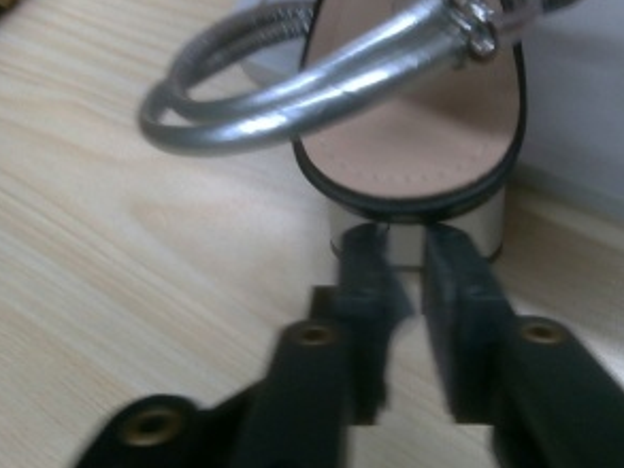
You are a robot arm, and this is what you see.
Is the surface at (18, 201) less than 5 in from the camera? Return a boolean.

False

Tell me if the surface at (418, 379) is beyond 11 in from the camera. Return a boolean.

False

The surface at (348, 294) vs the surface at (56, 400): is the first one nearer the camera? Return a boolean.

True

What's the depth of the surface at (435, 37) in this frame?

About 2.9 in from the camera.

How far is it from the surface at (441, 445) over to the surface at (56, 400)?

About 5.0 in, straight-line.

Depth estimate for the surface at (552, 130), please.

The camera is 5.6 in from the surface at (552, 130).

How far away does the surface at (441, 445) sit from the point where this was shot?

The surface at (441, 445) sits about 5.2 in away.

